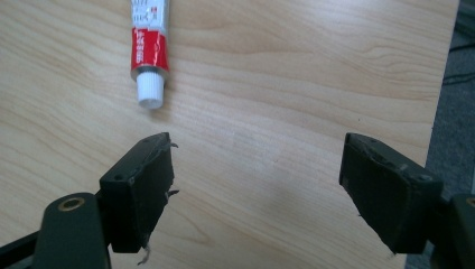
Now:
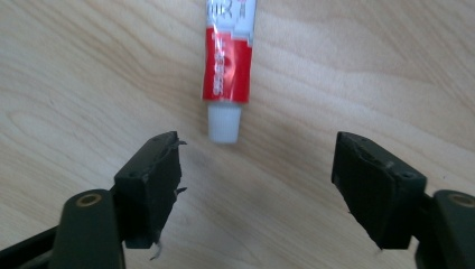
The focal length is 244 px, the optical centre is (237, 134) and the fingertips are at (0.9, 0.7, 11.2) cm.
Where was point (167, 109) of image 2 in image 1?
[110, 99]
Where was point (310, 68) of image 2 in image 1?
[218, 56]
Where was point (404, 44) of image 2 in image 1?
[281, 32]
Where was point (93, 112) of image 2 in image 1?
[47, 110]
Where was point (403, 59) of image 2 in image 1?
[285, 41]
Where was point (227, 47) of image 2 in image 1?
[145, 35]
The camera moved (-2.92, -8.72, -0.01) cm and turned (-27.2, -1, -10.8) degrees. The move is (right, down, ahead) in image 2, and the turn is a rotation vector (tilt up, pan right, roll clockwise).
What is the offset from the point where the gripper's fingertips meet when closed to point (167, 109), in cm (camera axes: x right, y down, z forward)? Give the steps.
In image 1: (110, 99)
Lens distortion: small
Without the rotation = (110, 99) rotated by (27.2, 1, 10.8) degrees = (109, -69)
Parallax in y = -69 - 109 = -178 px
Pixels from centre = -69 - 134 = -203 px
Depth = (focal length * move down - pixels from centre * move ahead) / parallax = (244 * (-8.72) - (-203) * (-0.01)) / (-178) = (-2127.68 - 2.03) / (-178) = -2129.71 / (-178) = 12.0 cm
Right of the camera = (x - centre x) * depth / focal length = (167 - 237) * 12.0 / 244 = -3.4 cm
Down from the camera = (y - centre y) * depth / focal length = (109 - 134) * 12.0 / 244 = -1.2 cm
Offset = (right, down, depth) - fingertips = (-3.4, -1.2, 12.0) - (0.9, 0.7, 11.2) = (-4.3, -1.9, 0.8) cm
Between the fingers? maybe
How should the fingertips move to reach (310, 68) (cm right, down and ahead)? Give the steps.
In image 1: (218, 56)
Lens distortion: small
Without the rotation = (218, 56) rotated by (27.2, 1, 10.8) degrees = (250, -111)
Parallax in y = -111 - 68 = -179 px
Pixels from centre = -111 - 134 = -245 px
Depth = (focal length * move down - pixels from centre * move ahead) / parallax = (244 * (-8.72) - (-245) * (-0.01)) / (-179) = (-2127.68 - 2.45) / (-179) = -2130.13 / (-179) = 11.9 cm
Right of the camera = (x - centre x) * depth / focal length = (310 - 237) * 11.9 / 244 = 3.6 cm
Down from the camera = (y - centre y) * depth / focal length = (68 - 134) * 11.9 / 244 = -3.2 cm
Offset = (right, down, depth) - fingertips = (3.6, -3.2, 11.9) - (0.9, 0.7, 11.2) = (2.7, -3.9, 0.7) cm
Between the fingers? no
